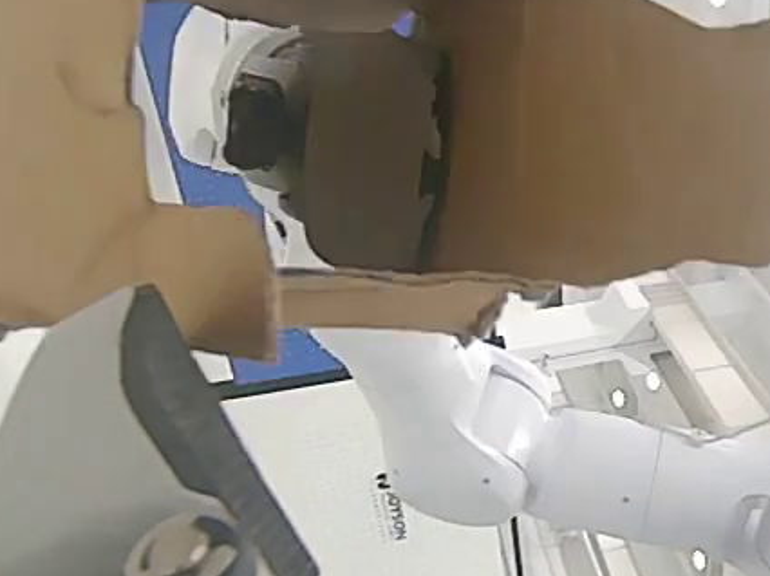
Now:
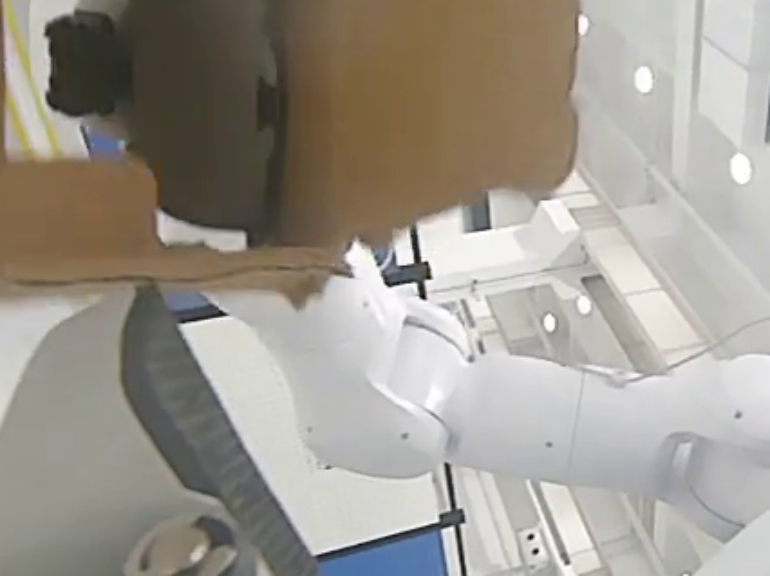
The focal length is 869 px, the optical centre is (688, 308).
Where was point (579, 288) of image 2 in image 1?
[648, 364]
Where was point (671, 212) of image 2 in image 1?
[740, 288]
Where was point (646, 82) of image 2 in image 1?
hidden
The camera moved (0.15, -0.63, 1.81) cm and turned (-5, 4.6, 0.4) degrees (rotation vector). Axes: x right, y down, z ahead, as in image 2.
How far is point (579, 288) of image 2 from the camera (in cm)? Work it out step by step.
In image 1: (648, 364)
Lens distortion: small
Corrected for the turn = (648, 364) rotated by (5, -4.6, -0.4) degrees = (578, 289)
Disparity in x = 578 - 579 = -1 px, too small to triangulate
Depth ~ 727.8 cm
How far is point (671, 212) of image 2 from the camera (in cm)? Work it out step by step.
In image 1: (740, 288)
Lens distortion: small
Corrected for the turn = (740, 288) rotated by (5, -4.6, -0.4) degrees = (670, 212)
Disparity in x = 670 - 671 = -1 px, too small to triangulate
Depth ~ 741.8 cm
